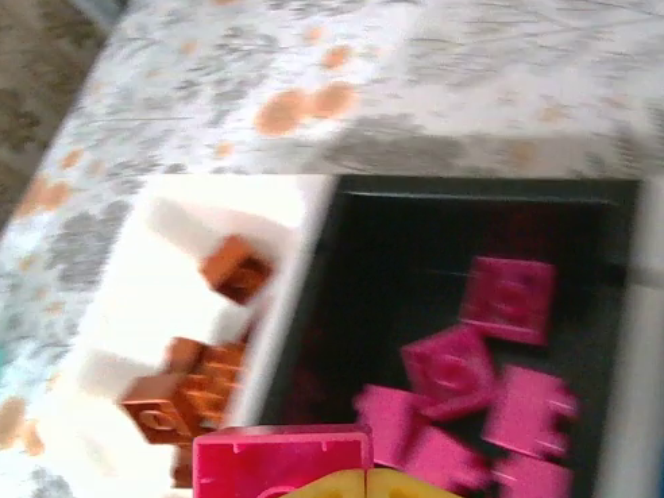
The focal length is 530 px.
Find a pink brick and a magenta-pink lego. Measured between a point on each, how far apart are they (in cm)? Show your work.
Pink brick: at (448, 365), depth ≈ 23.3 cm
Magenta-pink lego: at (508, 300), depth ≈ 22.9 cm
Gap across the image ≈ 3.8 cm
Depth gap = 23.3 - 22.9 = 0.4 cm
Total distance = √(gap across the image² + depth gap²) = √(3.8² + 0.4²) = 3.8 cm
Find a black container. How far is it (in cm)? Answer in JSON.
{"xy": [400, 243], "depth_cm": 25.0}
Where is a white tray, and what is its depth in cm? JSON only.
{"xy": [154, 297], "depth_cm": 26.8}
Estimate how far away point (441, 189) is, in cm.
20.1
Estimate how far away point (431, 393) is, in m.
0.231
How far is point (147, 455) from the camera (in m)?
0.270
